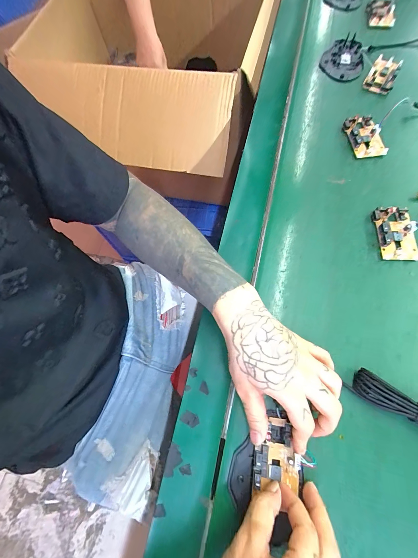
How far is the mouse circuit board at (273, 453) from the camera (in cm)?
24.4
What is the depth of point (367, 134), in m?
0.372
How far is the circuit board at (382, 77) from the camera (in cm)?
42.5
